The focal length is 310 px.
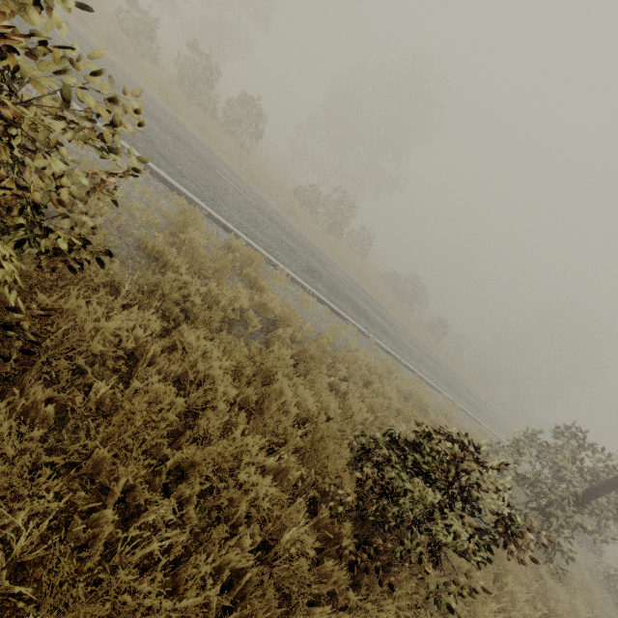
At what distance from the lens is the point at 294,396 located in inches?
196

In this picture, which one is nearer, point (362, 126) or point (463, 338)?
point (362, 126)

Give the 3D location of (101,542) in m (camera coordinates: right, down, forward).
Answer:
(-1.42, 1.59, 2.11)

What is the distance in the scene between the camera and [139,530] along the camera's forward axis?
2.48m

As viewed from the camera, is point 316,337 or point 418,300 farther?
point 418,300

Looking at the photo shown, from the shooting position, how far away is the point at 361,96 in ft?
113

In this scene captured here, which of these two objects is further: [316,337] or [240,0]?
[240,0]

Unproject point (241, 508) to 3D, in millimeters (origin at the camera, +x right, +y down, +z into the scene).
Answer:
(-638, 1896, 2938)

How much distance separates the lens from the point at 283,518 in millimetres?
3070

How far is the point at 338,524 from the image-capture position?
3699 mm

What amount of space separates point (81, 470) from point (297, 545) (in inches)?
81.5

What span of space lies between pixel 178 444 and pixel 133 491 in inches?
22.7

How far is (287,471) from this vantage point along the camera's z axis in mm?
3809

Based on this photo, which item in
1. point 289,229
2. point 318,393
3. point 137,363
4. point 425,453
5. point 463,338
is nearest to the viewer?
point 137,363

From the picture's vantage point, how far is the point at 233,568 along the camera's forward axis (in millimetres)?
2621

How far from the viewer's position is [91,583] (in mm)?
2078

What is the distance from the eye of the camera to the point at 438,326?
31750 mm

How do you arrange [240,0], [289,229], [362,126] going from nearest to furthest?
[289,229], [240,0], [362,126]

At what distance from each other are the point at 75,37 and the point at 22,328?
1140 centimetres

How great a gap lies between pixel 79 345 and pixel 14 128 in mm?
1879
